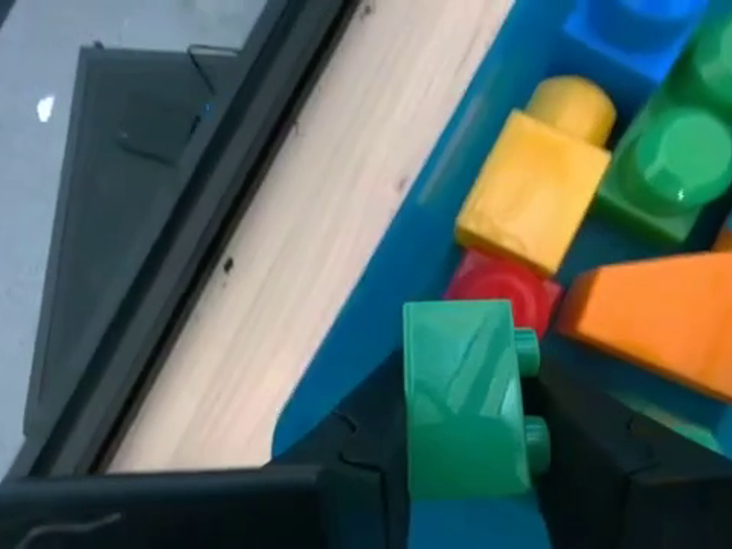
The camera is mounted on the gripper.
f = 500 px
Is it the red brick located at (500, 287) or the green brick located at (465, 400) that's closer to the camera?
The green brick.
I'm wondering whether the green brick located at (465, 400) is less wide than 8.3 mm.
No.
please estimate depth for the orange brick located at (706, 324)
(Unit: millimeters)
Roughly 128 mm.
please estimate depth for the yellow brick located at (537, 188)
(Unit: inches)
Roughly 5 in.
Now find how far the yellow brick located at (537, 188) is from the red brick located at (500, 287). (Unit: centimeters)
Roughly 3 cm.
